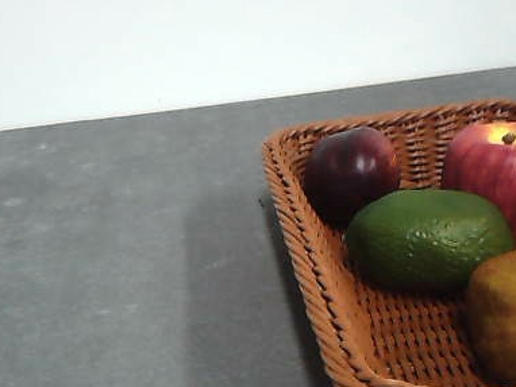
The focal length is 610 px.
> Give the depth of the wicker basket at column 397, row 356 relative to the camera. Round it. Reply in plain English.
30 cm from the camera.
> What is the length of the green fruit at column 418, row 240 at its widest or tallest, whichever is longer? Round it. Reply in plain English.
Maybe 8 cm.
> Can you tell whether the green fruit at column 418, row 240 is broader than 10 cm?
no
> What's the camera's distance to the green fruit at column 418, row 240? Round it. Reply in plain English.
Roughly 31 cm.
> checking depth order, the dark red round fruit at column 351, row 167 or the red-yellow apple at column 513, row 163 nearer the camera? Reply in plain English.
Going with the red-yellow apple.
